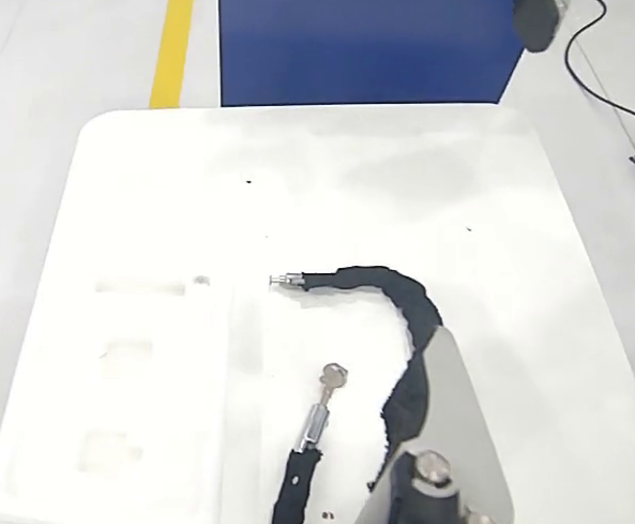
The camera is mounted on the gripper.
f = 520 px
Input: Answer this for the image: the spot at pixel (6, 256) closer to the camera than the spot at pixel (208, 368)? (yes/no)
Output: No
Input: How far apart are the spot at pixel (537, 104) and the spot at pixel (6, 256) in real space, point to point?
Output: 1.65 m
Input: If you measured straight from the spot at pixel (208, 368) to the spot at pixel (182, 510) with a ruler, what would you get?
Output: 0.13 m
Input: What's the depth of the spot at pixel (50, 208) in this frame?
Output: 1.35 m
